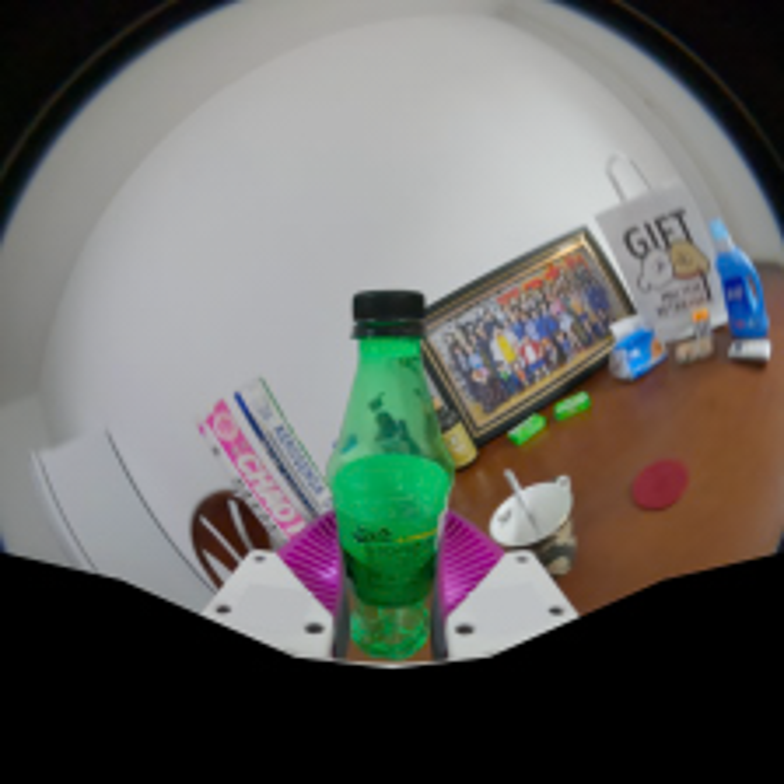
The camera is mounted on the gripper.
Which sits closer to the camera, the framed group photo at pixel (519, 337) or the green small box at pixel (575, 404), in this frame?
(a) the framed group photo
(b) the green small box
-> b
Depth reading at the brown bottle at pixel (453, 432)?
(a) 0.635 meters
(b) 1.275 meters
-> a
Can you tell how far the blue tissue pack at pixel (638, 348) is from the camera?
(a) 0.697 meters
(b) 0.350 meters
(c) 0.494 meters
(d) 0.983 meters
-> c
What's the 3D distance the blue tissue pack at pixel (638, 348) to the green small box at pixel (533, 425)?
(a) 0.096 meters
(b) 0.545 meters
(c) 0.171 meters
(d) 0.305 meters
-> d
